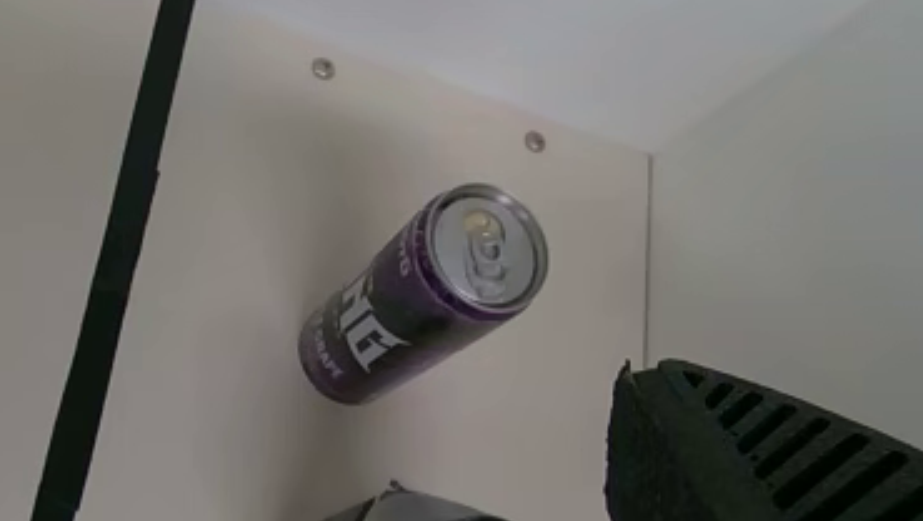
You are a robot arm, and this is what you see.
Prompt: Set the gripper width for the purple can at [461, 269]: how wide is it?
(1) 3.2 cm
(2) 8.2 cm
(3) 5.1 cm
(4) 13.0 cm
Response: 3

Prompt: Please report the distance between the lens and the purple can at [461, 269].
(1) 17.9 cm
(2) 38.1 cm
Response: 2

